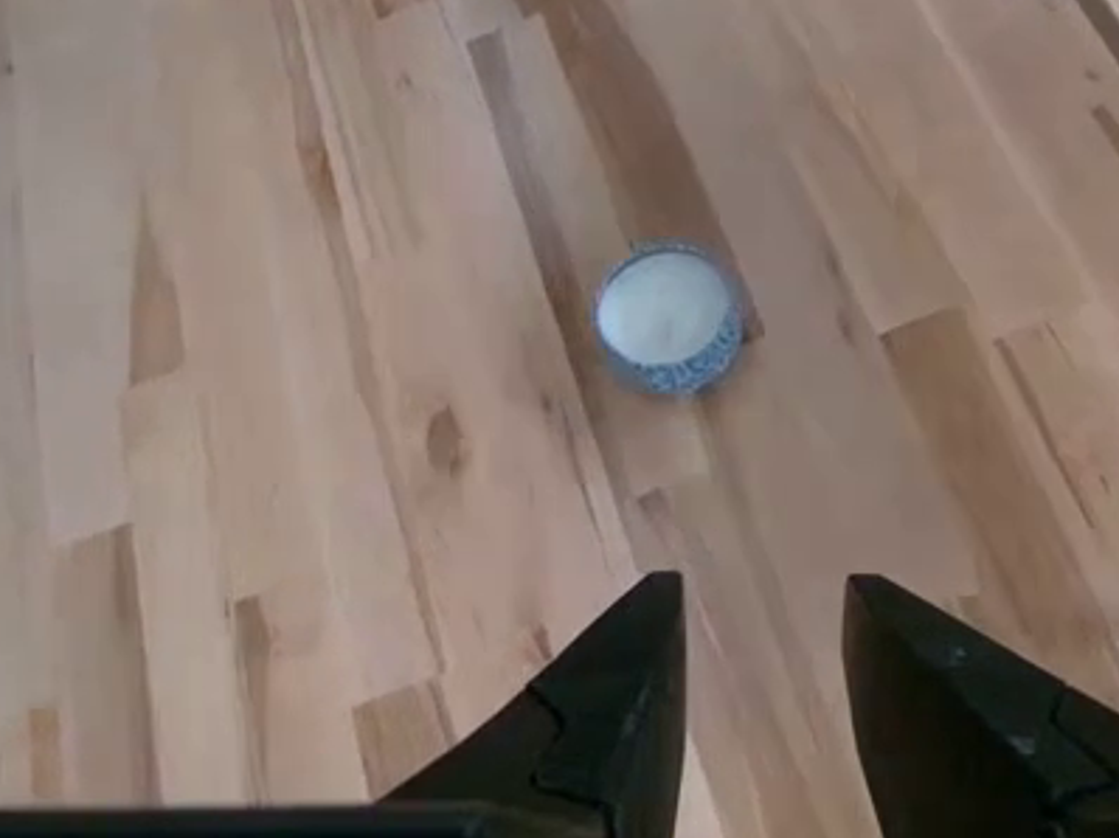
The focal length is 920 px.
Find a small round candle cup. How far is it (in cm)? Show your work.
Location: (664, 307)
Edges: (667, 243), (667, 395)
Span in the image = 395 - 243 = 152 px
Physical span ≈ 6.7 cm
Depth = focal length · physical span / span in the image = 920 · 6.7 / 152 = 40.6 cm
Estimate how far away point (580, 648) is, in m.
0.082
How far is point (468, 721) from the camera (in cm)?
37.3
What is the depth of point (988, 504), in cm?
36.9
